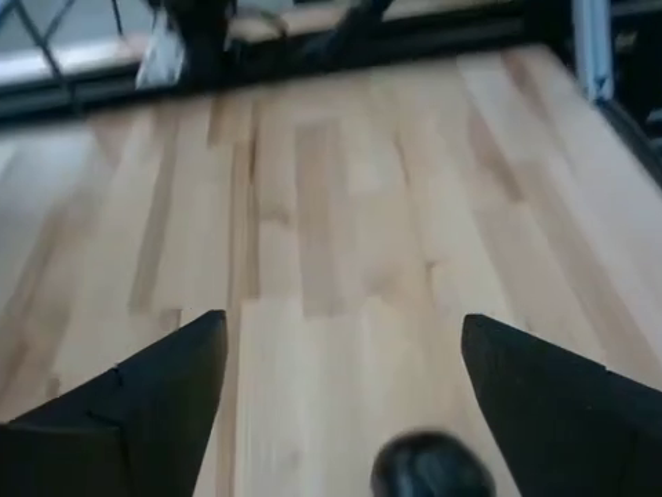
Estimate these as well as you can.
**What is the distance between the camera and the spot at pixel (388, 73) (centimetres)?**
47.9 cm

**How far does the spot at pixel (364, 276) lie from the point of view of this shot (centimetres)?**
32.0 cm

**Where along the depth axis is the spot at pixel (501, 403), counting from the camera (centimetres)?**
9.1 cm

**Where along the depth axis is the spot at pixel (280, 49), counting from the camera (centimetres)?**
49.5 cm

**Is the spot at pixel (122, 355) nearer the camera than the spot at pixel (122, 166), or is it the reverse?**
The spot at pixel (122, 355)

